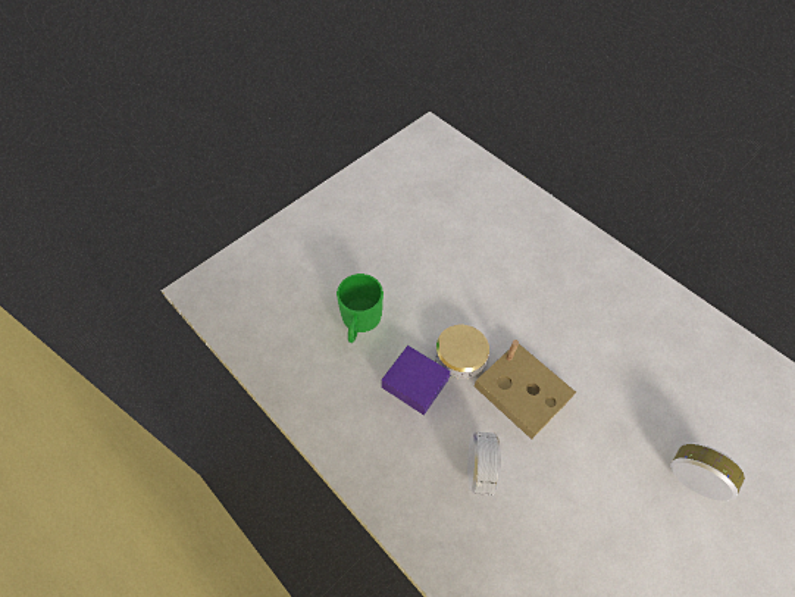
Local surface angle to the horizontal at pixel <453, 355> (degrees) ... 1
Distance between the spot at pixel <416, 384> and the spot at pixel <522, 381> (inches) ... 7
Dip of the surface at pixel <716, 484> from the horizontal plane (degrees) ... 89
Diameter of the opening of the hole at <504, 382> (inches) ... 1
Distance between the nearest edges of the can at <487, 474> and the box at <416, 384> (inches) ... 3
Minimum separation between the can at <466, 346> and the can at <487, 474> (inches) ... 4
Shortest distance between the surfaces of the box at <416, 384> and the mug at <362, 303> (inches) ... 3
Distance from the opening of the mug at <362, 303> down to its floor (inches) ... 3
